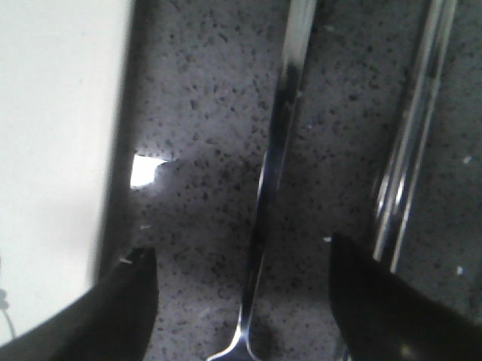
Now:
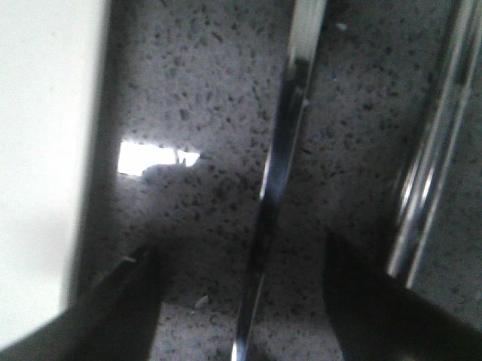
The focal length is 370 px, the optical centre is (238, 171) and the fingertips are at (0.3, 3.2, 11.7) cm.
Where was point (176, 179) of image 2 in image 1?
[187, 162]
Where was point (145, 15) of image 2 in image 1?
[162, 18]
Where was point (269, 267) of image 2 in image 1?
[270, 244]
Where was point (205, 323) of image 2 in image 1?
[213, 296]
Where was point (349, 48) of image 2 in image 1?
[336, 46]
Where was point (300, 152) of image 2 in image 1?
[294, 137]
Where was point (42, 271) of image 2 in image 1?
[69, 246]
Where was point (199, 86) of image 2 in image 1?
[207, 80]
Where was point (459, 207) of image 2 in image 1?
[436, 187]
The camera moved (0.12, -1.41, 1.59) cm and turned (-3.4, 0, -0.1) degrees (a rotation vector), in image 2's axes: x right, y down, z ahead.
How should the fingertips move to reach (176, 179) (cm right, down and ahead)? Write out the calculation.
In image 1: (187, 162)
Lens distortion: small
Without the rotation = (187, 162) rotated by (3.4, 0, 0.1) degrees = (187, 140)
Parallax in y = 140 - 179 = -39 px
Pixels from centre = 140 - 171 = -31 px
Depth = (focal length * move down - pixels from centre * move ahead) / parallax = (370 * (-1.41) - (-31) * 1.59) / (-39) = (-521.7 - (-49.29)) / (-39) = -472.41 / (-39) = 12.1 cm
Right of the camera = (x - centre x) * depth / focal length = (176 - 238) * 12.1 / 370 = -2.0 cm
Down from the camera = (y - centre y) * depth / focal length = (179 - 171) * 12.1 / 370 = 0.3 cm
From the fingertips = (right, down, depth) - fingertips = (-2.0, 0.3, 12.1) - (0.3, 3.2, 11.7) = (-2.3, -2.9, 0.4) cm
Is that point where the fingertips would close? no
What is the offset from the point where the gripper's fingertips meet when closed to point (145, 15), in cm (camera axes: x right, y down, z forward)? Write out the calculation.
In image 1: (162, 18)
Lens distortion: small
Without the rotation = (162, 18) rotated by (3.4, 0, 0.1) degrees = (160, -9)
Parallax in y = -9 - 15 = -24 px
Pixels from centre = -9 - 171 = -180 px
Depth = (focal length * move down - pixels from centre * move ahead) / parallax = (370 * (-1.41) - (-180) * 1.59) / (-24) = (-521.7 - (-286.2)) / (-24) = -235.5 / (-24) = 9.8 cm
Right of the camera = (x - centre x) * depth / focal length = (145 - 238) * 9.8 / 370 = -2.5 cm
Down from the camera = (y - centre y) * depth / focal length = (15 - 171) * 9.8 / 370 = -4.1 cm
From the fingertips = (right, down, depth) - fingertips = (-2.5, -4.1, 9.8) - (0.3, 3.2, 11.7) = (-2.8, -7.3, -1.9) cm
Is that point where the fingertips would close? no
